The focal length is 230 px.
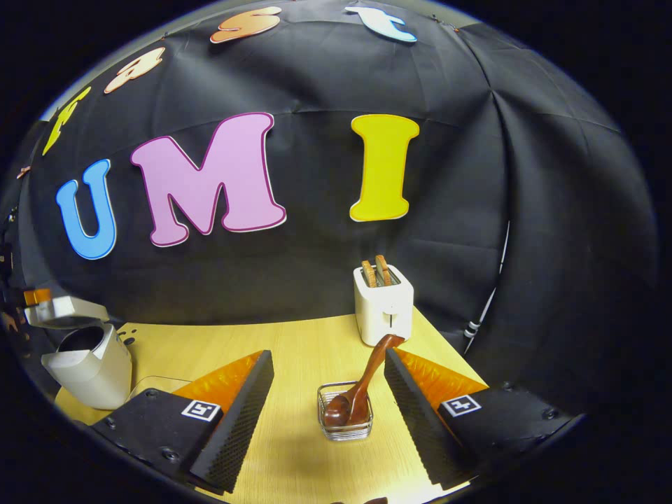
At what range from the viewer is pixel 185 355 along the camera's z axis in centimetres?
45.8

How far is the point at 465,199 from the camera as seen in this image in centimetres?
53.2

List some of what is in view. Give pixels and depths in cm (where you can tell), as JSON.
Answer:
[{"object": "wooden spoon", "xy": [360, 385], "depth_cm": 27.5}, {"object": "rice cooker", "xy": [83, 360]}, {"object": "bench", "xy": [290, 350], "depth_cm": 51.2}, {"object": "holder", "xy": [346, 428]}]

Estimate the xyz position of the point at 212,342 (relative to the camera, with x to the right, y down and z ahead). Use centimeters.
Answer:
(-35.1, 29.6, 52.5)

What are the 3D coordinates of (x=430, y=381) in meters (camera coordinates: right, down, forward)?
(0.050, 0.074, 0.090)

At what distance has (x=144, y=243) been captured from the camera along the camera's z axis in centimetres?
38.8

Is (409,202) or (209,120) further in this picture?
(409,202)

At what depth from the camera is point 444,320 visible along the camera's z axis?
657 millimetres

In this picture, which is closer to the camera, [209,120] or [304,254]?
[209,120]

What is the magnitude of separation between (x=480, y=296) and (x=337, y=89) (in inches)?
29.63

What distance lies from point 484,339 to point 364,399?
20.86 inches

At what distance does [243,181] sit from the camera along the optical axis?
0.42m

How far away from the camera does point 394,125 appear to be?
1.416ft

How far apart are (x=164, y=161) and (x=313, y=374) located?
2.033ft

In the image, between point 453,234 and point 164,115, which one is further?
point 453,234

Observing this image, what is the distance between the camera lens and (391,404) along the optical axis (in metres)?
0.33

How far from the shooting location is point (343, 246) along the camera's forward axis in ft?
1.83

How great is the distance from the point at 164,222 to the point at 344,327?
56.0 cm
